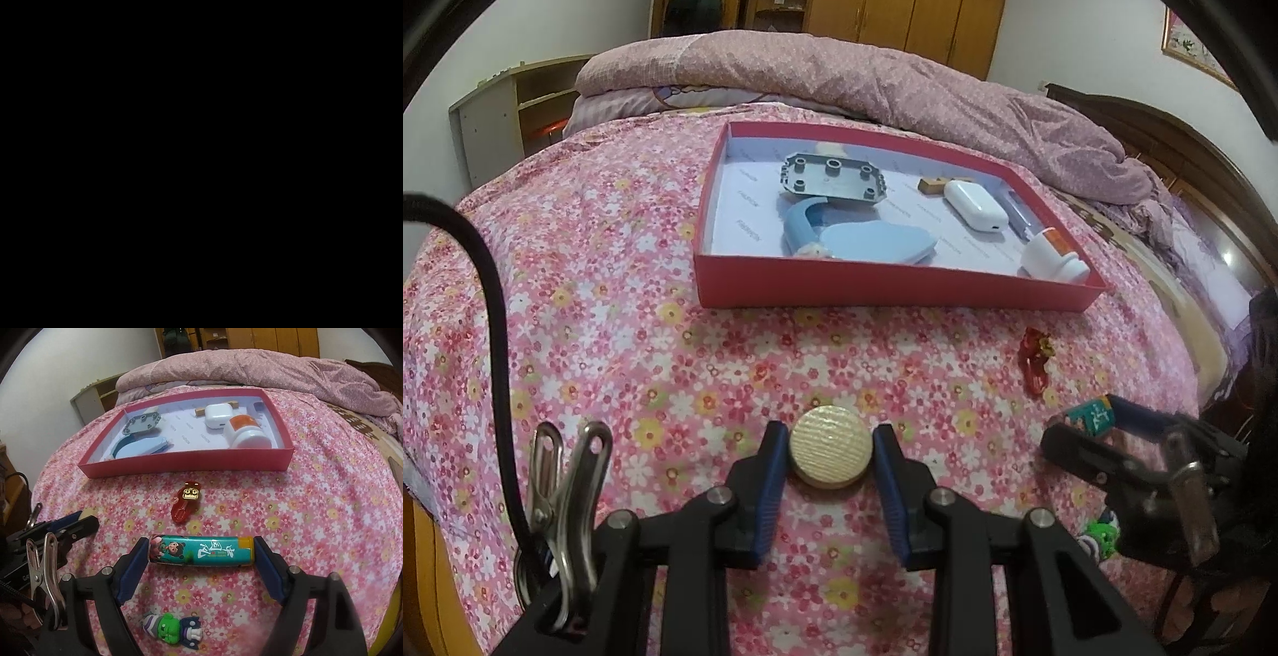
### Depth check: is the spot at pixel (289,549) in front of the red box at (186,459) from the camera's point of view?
Yes.

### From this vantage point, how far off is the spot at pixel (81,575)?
It's 4.6 inches away.

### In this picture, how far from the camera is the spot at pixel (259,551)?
Its depth is about 3.8 inches.

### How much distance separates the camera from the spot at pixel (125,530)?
The spot at pixel (125,530) sits about 5.6 inches away.

